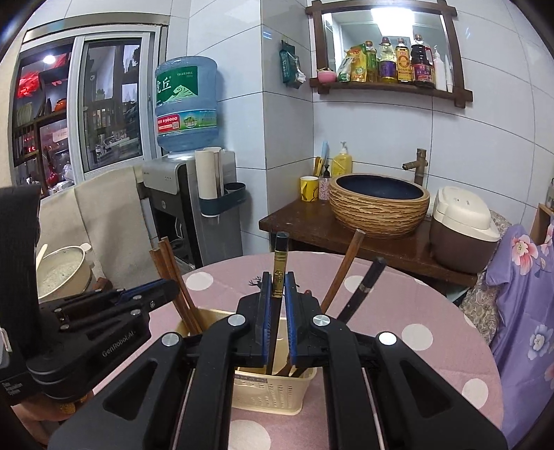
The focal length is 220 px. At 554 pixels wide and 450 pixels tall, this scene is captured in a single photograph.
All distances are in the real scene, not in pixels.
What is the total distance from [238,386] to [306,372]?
0.075 meters

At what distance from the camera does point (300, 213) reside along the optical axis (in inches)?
34.00

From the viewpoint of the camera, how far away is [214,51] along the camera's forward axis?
2.274ft

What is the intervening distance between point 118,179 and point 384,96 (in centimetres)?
123.2

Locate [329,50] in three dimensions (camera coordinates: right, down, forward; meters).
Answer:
(0.260, -0.869, 0.786)

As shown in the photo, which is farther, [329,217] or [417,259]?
[329,217]

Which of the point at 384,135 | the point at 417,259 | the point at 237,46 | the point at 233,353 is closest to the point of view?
the point at 233,353

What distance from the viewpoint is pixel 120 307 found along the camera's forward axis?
0.100m

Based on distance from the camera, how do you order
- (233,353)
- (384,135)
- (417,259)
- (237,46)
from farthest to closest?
(384,135)
(237,46)
(417,259)
(233,353)

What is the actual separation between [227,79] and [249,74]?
119 millimetres

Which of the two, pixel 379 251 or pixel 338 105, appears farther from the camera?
pixel 338 105

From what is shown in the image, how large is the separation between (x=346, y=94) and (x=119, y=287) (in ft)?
4.703

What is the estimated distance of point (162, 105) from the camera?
62.8 cm

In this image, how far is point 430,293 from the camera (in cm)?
39.8

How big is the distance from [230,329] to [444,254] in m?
0.612

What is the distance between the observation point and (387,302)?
39.8 cm

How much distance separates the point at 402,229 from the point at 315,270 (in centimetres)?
31.7

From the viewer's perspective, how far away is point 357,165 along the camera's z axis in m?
0.962

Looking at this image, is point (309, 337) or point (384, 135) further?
point (384, 135)

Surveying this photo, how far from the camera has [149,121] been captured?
31.70 inches

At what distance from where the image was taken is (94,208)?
2.175 feet

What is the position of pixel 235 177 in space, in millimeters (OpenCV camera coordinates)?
(-175, -200, 891)

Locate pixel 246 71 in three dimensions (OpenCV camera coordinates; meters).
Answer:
(-0.116, -0.583, 0.661)
